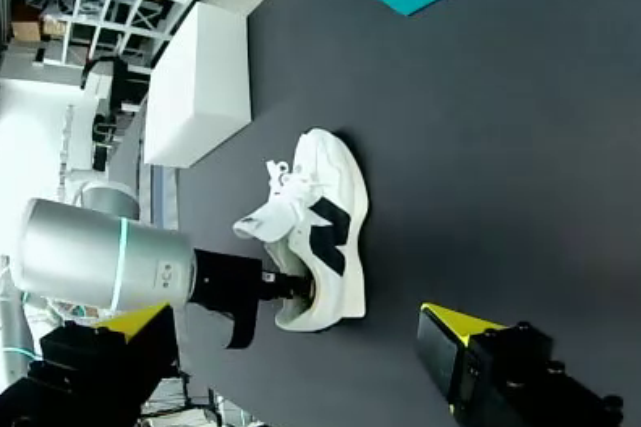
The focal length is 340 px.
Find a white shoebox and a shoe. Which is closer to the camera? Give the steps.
White shoebox: pixel (199, 102), depth ≈ 64.8 cm
Shoe: pixel (311, 217), depth ≈ 44.4 cm
Comparison: 44.4 < 64.8
Closer: shoe
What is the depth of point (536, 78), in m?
0.291
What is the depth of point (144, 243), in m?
0.305
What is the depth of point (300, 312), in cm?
44.2
